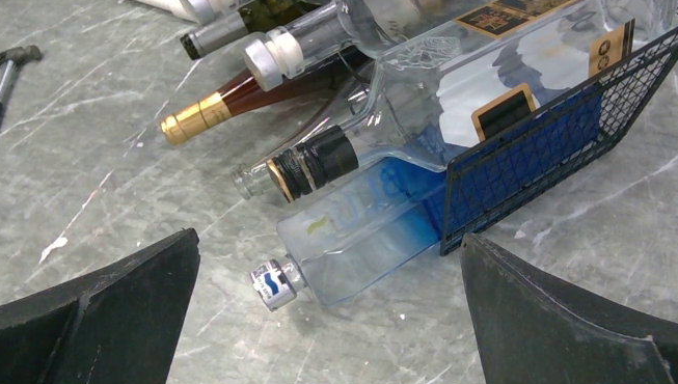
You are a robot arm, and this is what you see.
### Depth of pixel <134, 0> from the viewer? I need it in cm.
59.9 centimeters

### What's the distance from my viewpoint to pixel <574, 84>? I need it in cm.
27.6 centimeters

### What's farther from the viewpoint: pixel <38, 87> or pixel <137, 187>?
pixel <38, 87>

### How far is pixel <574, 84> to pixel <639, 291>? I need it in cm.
18.5 centimeters

